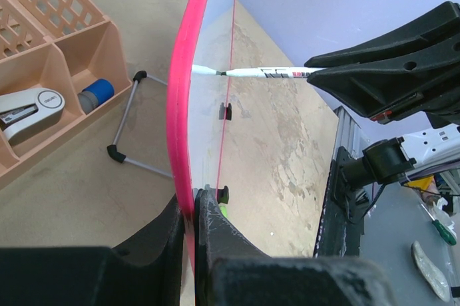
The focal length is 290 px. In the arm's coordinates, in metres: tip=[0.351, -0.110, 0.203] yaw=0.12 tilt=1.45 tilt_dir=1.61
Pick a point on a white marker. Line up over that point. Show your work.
White marker: pixel (274, 72)
Going straight down, the gripper lands at: (91, 265)
Gap right in the image ~ 0.078 m
Gap up in the image ~ 0.144 m
Image right, in the arm's axes = (cos(yaw), sin(yaw)) = (cos(0.12), sin(0.12)) = (0.993, 0.120)
Image up, in the arm's axes = (-sin(yaw), cos(yaw)) = (-0.120, 0.993)
Move = gap right * image right + gap up * image up = 0.078 * (0.993, 0.120) + 0.144 * (-0.120, 0.993) = (0.060, 0.152) m
Goal = tip + move = (0.351, -0.110) + (0.060, 0.152) = (0.411, 0.042) m
Length of the move = sqrt(0.060**2 + 0.152**2) = 0.163 m
Lined up already (within 0.02 m)? 0.163 >= 0.02, so no
